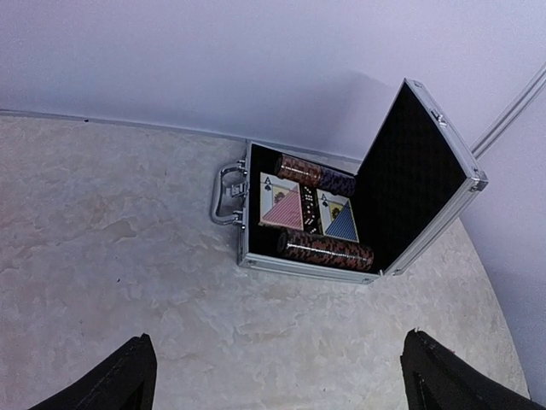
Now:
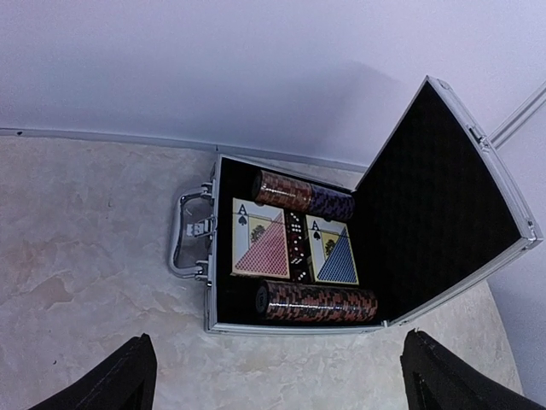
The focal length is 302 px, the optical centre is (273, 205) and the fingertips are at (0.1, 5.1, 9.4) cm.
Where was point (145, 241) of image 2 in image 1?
[193, 199]
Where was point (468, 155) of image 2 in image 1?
[432, 131]
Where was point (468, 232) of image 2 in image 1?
[434, 186]
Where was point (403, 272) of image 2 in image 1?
[392, 228]
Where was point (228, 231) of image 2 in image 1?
[257, 194]
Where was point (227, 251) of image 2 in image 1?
[256, 207]
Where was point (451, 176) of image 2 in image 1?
[422, 148]
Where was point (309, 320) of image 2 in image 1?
[318, 261]
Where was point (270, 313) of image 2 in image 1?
[288, 250]
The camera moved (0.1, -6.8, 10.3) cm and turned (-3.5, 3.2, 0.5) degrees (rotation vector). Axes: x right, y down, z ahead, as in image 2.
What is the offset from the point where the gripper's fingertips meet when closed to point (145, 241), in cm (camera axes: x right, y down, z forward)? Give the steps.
In image 1: (193, 199)
Lens distortion: small
With the camera's turn undone = (193, 199) rotated by (3.5, -3.2, -0.5) degrees = (174, 181)
Parallax in y = 181 - 241 = -60 px
Pixels from centre = 181 - 205 = -24 px
Depth = (focal length * move down - pixels from centre * move ahead) / parallax = (302 * (-6.8) - (-24) * 10.3) / (-60) = (-2053.6 - (-247.2)) / (-60) = -1806.4 / (-60) = 30.1 cm
Right of the camera: about -13.7 cm
Down from the camera: about 3.8 cm
Offset = (right, down, depth) - fingertips = (-13.7, 3.8, 30.1) - (0.1, 5.1, 9.4) = (-13.8, -1.3, 20.7) cm
Would closing now pinch that exact spot? no
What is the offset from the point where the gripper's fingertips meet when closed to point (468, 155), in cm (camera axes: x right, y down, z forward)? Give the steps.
In image 1: (432, 131)
Lens distortion: too large to triangulate
Depth: about 22.3 cm
Right of the camera: about 17.0 cm
Down from the camera: about -4.3 cm
Offset = (right, down, depth) - fingertips = (17.0, -4.3, 22.3) - (0.1, 5.1, 9.4) = (16.9, -9.4, 12.9) cm
Would closing now pinch that exact spot? no
